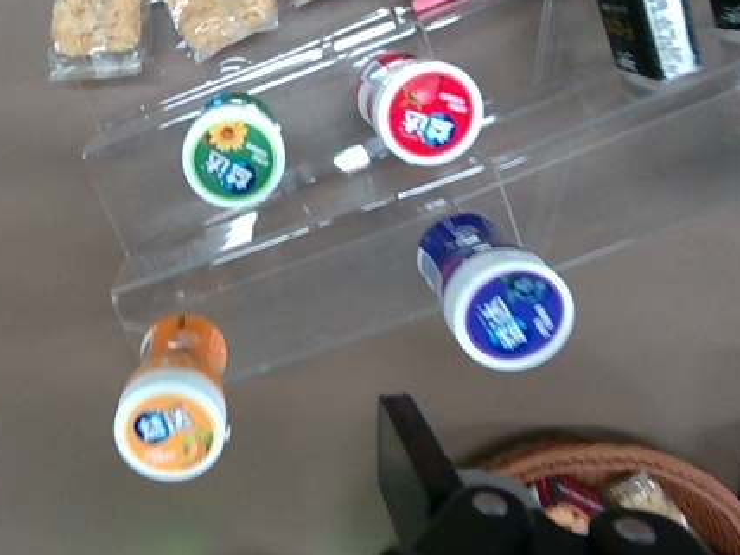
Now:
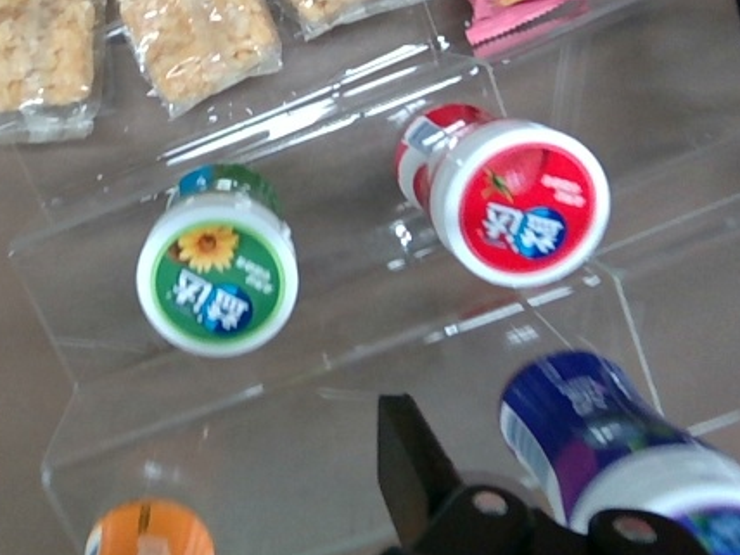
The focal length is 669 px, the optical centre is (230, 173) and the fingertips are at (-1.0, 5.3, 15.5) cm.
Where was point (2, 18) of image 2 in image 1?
out of view
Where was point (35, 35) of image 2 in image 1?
[100, 0]
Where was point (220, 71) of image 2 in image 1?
[234, 28]
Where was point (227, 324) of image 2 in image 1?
[239, 186]
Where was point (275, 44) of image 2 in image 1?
[274, 9]
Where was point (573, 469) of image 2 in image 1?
[448, 267]
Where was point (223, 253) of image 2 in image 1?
[237, 139]
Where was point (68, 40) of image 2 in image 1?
[124, 4]
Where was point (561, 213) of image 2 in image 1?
[452, 117]
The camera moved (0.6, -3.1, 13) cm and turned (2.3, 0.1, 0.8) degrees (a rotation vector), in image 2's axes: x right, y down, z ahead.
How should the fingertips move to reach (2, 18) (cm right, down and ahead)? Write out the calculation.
Match in image 1: out of view, so can't triangulate
Estimated depth ~ 33.8 cm
Right of the camera = (x - centre x) * depth / focal length = (2 - 230) * 33.8 / 669 = -11.5 cm
Down from the camera = (y - centre y) * depth / focal length = (18 - 173) * 33.8 / 669 = -7.8 cm
From the fingertips = (right, down, depth) - fingertips = (-11.5, -7.8, 33.8) - (-1.0, 5.3, 15.5) = (-10.5, -13.1, 18.3) cm
Between the fingers? no
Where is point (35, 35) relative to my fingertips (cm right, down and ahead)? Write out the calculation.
Match in image 1: (100, 0)
Lens distortion: small
With the camera's turn undone = (100, 0) rotated by (-2.3, -0.1, -0.8) degrees = (98, 30)
Parallax in x = 98 - 35 = 63 px
Pixels from centre = 98 - 230 = -132 px
Depth = (focal length * move right - pixels from centre * move ahead) / parallax = (669 * 0.6 - (-132) * 13) / 63 = (401.4 - (-1716)) / 63 = 2117.4 / 63 = 33.6 cm
Right of the camera = (x - centre x) * depth / focal length = (35 - 230) * 33.6 / 669 = -9.8 cm
Down from the camera = (y - centre y) * depth / focal length = (35 - 173) * 33.6 / 669 = -6.9 cm
From the fingertips = (right, down, depth) - fingertips = (-9.8, -6.9, 33.6) - (-1.0, 5.3, 15.5) = (-8.8, -12.2, 18.1) cm
Between the fingers? no
